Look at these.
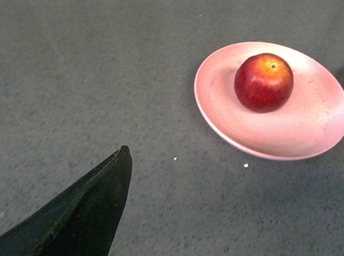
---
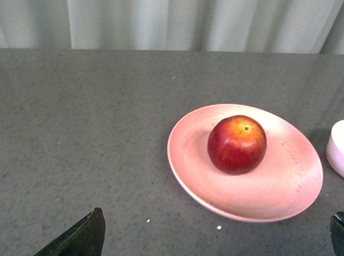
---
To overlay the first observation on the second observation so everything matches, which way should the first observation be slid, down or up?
down
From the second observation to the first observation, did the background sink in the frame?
no
